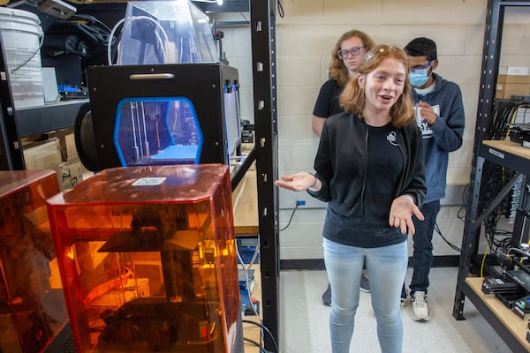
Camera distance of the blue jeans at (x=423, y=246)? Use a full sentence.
The blue jeans at (x=423, y=246) is at a depth of 291.4 centimeters.
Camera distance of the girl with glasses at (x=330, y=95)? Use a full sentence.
The girl with glasses at (x=330, y=95) is at a depth of 282.6 centimeters.
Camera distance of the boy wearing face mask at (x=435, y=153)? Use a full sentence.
The boy wearing face mask at (x=435, y=153) is at a depth of 277.9 centimeters.
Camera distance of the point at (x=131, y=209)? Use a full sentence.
The point at (x=131, y=209) is at a depth of 103.0 centimeters.
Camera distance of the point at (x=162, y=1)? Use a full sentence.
The point at (x=162, y=1) is at a depth of 172.3 centimeters.
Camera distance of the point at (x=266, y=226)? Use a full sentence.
The point at (x=266, y=226) is at a depth of 141.7 centimeters.
